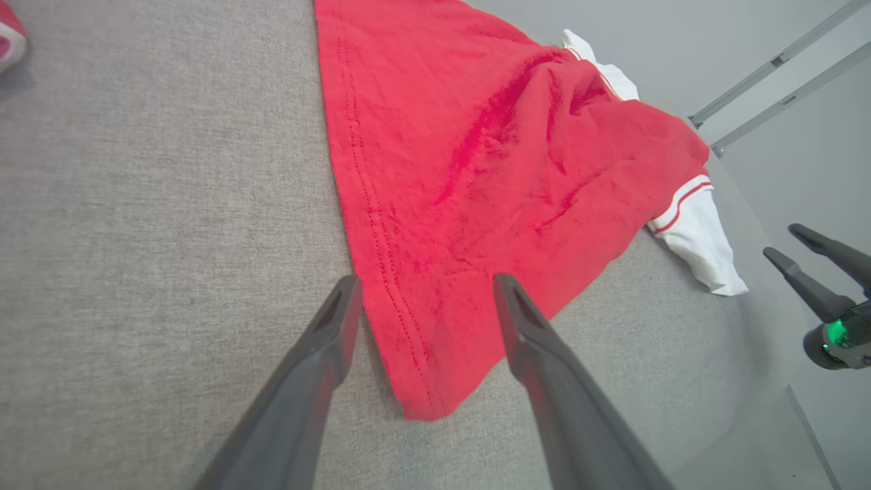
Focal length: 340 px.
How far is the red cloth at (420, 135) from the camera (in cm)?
20.6
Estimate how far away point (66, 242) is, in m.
0.11
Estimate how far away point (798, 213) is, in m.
0.84
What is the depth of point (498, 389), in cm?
16.1
